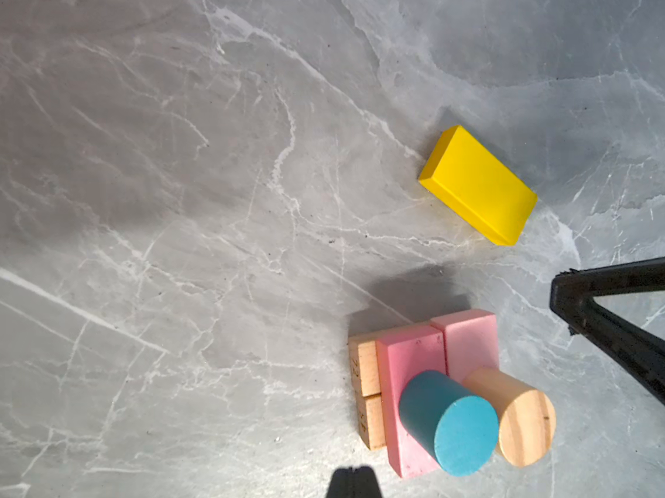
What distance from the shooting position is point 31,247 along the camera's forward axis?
0.522ft

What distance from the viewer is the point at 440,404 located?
0.150m

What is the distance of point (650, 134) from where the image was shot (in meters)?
0.252

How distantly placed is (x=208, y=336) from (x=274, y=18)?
0.447 feet

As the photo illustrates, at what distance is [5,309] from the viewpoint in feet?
0.516

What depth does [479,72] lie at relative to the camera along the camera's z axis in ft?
0.699

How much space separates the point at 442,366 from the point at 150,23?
186 millimetres

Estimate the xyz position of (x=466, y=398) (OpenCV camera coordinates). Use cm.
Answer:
(5.2, 5.4, 14.7)

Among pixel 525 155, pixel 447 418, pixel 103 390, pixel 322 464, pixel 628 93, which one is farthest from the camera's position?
pixel 628 93

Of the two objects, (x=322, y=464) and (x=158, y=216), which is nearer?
(x=158, y=216)

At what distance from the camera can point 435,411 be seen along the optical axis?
14.9cm

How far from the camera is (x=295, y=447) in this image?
0.627 ft

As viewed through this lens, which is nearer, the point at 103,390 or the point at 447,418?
the point at 447,418

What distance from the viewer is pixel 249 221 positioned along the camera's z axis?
181mm

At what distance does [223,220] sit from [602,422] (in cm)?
26.9

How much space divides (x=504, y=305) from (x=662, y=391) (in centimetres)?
9.1

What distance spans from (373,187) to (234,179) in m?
0.067

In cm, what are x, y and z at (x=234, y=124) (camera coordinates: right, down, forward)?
(-4.3, -5.1, 17.8)

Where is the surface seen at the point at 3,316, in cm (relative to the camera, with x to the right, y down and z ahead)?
(-12.5, 2.5, 15.7)

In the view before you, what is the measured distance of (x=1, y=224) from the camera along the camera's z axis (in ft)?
0.512

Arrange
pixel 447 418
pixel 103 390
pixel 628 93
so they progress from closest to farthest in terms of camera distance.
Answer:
pixel 447 418 < pixel 103 390 < pixel 628 93

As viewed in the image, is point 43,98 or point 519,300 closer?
point 43,98

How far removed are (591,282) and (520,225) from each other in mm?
55
